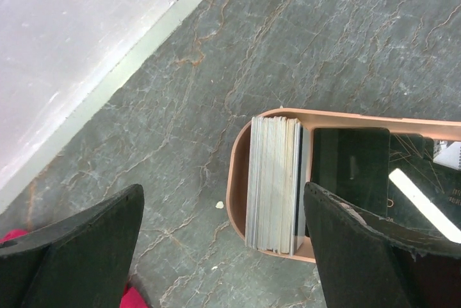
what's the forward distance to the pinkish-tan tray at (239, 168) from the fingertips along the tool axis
1.6 inches
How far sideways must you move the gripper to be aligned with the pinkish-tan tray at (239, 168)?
right: 0.5 inches
